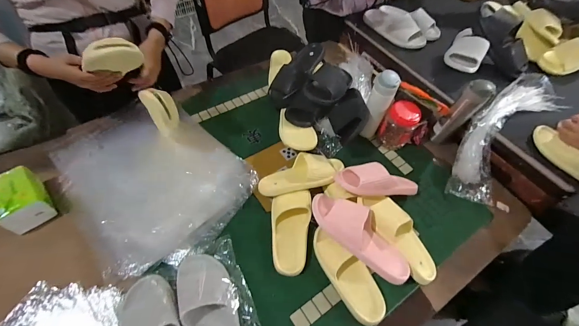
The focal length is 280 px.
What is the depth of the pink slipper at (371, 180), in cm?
72.9
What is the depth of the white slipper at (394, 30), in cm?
105.3
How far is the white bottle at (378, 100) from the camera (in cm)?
83.0
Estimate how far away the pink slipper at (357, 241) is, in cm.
64.0
